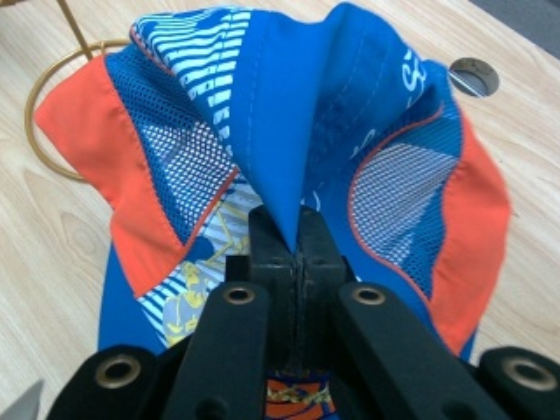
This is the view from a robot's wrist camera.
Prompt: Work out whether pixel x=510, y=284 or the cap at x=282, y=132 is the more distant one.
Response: The more distant is pixel x=510, y=284.

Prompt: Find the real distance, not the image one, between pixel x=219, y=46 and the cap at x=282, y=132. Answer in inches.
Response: About 1.2 inches.

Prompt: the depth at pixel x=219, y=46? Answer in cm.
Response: 10.3 centimetres from the camera.

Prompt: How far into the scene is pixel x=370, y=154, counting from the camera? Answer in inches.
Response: Somewhere near 5.3 inches.

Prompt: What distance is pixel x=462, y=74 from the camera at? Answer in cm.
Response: Depth: 39.3 centimetres.

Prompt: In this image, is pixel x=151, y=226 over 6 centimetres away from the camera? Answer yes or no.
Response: Yes

